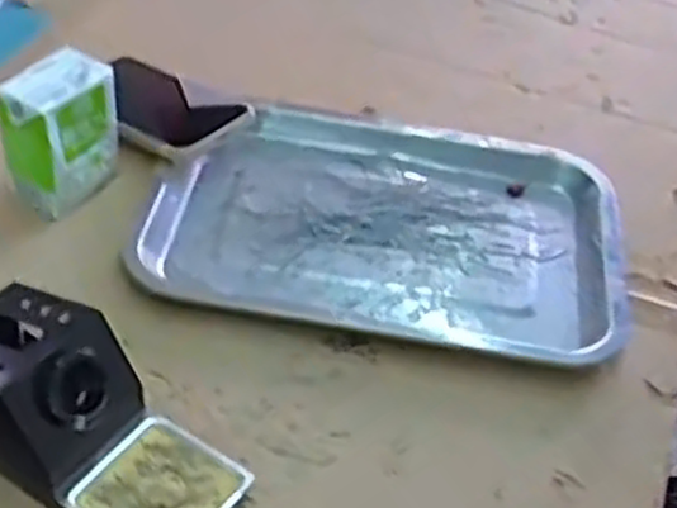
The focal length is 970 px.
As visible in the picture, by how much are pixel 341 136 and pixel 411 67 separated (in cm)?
14.7

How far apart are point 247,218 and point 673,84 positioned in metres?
0.39

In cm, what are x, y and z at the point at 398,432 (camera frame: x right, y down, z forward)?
(3.3, 9.9, 53.5)

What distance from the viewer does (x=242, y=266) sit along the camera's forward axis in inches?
24.13

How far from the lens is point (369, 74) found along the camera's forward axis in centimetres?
82.4

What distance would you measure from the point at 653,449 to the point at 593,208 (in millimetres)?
188

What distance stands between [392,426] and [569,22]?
1.710 feet

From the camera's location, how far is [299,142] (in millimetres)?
708

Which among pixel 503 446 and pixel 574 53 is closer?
pixel 503 446

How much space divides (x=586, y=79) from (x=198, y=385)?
0.45 m

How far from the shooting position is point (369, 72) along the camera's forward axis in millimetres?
826

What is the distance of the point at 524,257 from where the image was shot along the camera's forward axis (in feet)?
2.13

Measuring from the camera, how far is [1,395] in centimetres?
43.9

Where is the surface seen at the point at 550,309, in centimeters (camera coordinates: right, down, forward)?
(13.4, 3.6, 61.9)

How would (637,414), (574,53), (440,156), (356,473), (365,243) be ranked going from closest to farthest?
(356,473) → (637,414) → (365,243) → (440,156) → (574,53)

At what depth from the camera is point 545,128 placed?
0.78m

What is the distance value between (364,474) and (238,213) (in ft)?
0.70

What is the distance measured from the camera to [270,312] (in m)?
0.59

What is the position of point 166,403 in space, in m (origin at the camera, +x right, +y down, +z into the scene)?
(-0.095, 0.083, 0.533)

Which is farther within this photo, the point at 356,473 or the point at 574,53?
the point at 574,53

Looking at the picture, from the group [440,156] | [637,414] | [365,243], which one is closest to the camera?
[637,414]

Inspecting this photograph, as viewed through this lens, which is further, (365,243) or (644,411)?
(365,243)

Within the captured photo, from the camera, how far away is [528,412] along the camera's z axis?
21.85 inches
